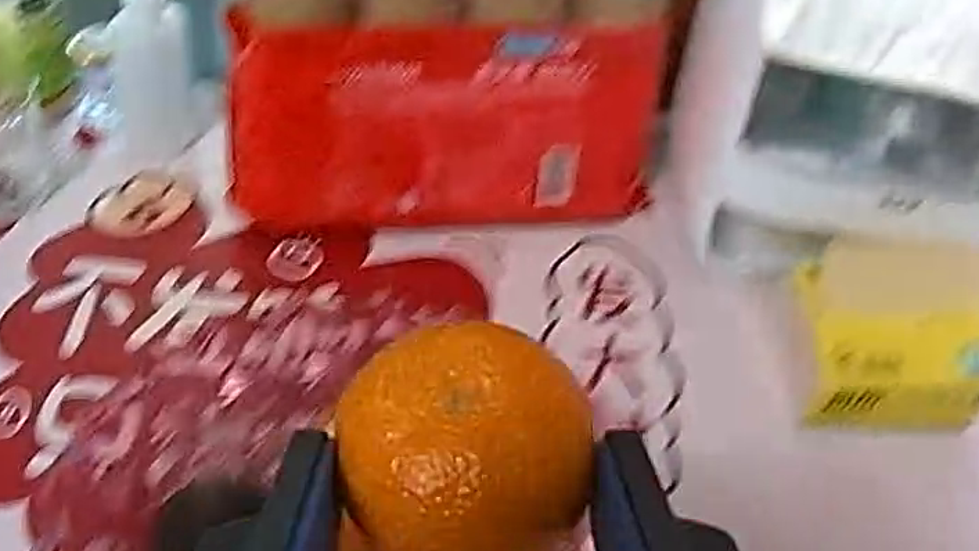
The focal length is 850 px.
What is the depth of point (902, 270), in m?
0.476
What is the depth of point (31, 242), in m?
0.537
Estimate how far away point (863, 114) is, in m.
0.478
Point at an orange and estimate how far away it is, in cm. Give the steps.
Location: (464, 431)
Opposite edges: (340, 476), (593, 431)
Span in the image = √((593 - 340)² + (476 - 431)²) = 257 px
Actual span ≈ 3.5 cm
Distance = focal length × actual span / span in the image = 850 × 3.5 / 257 = 11.6 cm
